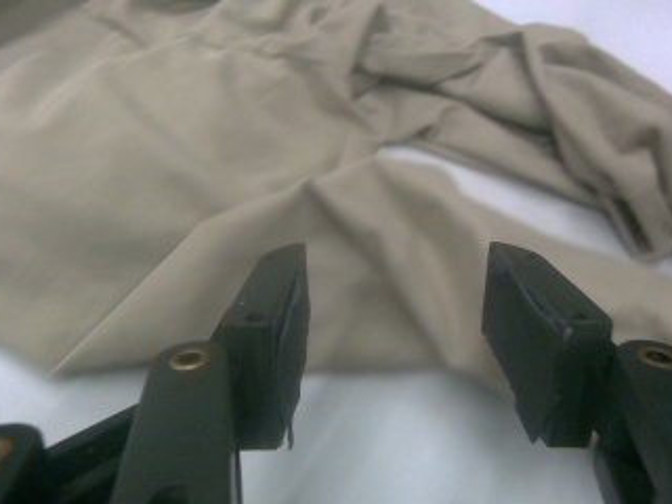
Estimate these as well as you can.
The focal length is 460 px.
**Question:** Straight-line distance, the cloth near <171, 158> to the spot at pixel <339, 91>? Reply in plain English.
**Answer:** The estimated distance from the spot at pixel <339, 91> to the cloth near <171, 158> is 81 mm.

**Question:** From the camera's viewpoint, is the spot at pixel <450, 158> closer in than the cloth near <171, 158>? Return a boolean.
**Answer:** false

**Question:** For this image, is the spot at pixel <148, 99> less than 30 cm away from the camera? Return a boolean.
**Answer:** true

